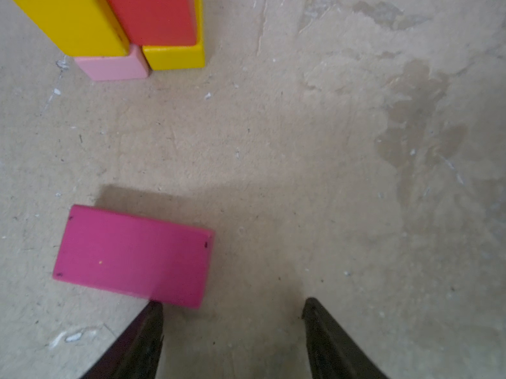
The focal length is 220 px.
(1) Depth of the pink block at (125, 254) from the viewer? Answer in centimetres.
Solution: around 8.8 centimetres
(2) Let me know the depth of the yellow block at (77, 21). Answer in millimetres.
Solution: around 81 millimetres
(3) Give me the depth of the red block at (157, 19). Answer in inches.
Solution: around 3.4 inches
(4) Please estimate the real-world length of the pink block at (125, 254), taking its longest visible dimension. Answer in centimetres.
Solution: around 6.0 centimetres
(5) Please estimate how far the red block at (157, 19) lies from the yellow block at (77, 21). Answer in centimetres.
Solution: around 2.9 centimetres
